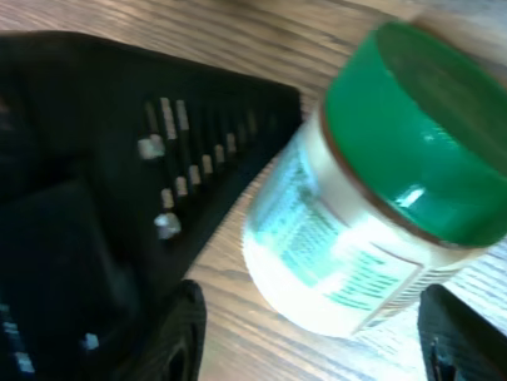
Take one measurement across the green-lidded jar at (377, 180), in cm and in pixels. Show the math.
Real size ~ 5.5 cm
Endpoints: (320, 107), (451, 275)
Apparent size = sqrt((451 - 320)**2 + (275 - 107)**2) = 213 px
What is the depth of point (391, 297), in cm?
10.8
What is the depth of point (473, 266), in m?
0.163
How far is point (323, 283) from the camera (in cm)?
10.8
